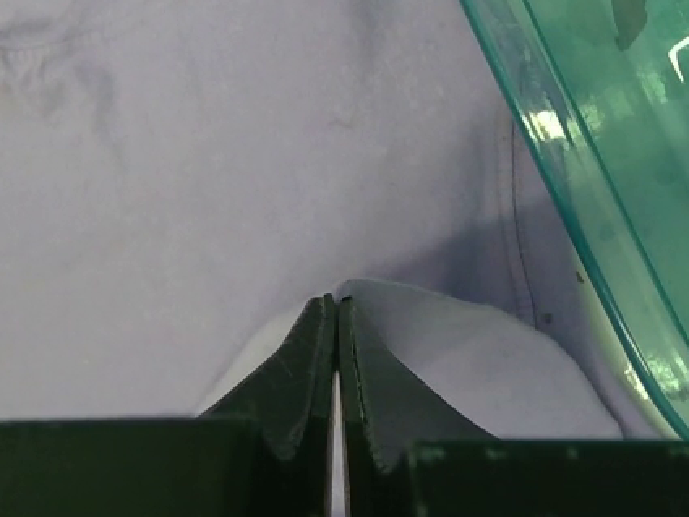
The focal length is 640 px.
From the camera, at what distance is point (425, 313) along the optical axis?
250 mm

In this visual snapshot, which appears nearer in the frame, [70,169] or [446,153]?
[446,153]

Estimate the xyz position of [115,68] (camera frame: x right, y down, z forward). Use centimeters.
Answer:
(-11.6, -9.6, 31.8)

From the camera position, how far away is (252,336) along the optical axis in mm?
317

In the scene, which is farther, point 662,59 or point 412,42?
point 412,42

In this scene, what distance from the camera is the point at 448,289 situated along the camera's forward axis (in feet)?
0.86

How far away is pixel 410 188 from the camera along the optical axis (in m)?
0.26

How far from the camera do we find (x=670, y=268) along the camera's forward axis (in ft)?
0.73

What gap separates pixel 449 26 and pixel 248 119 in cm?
10.1

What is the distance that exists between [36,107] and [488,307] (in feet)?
0.89

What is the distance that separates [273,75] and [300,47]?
0.72 inches

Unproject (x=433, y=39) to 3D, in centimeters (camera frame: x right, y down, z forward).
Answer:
(3.4, -8.3, 24.0)

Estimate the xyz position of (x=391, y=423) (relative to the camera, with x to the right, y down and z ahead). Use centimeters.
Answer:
(0.6, 2.0, 7.8)

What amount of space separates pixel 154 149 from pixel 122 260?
0.07 meters

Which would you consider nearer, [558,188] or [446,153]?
[558,188]

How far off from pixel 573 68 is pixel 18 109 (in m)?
0.30

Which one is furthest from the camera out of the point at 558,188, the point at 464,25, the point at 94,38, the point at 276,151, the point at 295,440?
the point at 94,38

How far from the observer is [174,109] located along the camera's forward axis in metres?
0.31

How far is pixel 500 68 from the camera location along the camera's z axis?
6.02 inches

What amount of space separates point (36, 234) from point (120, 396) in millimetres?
109

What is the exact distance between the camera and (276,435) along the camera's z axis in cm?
7.4

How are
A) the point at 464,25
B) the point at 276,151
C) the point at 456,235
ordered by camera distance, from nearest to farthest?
1. the point at 464,25
2. the point at 456,235
3. the point at 276,151

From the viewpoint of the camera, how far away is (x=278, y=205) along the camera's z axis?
29.2 centimetres
